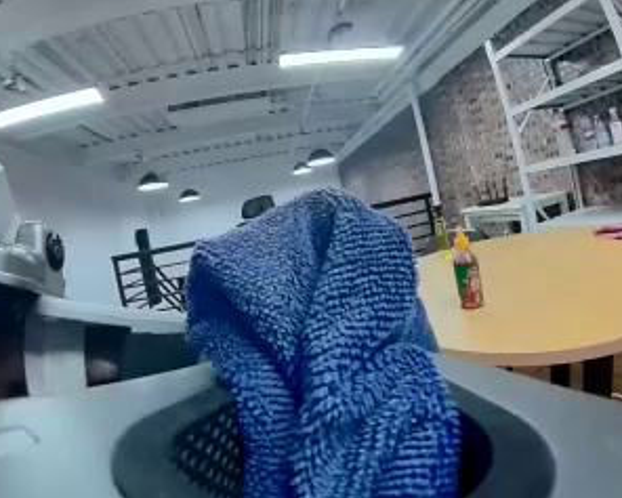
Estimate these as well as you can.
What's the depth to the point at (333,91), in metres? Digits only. 4.42
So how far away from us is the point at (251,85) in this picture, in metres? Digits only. 3.51
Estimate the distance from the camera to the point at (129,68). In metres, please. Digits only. 2.94
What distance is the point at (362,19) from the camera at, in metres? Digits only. 2.81
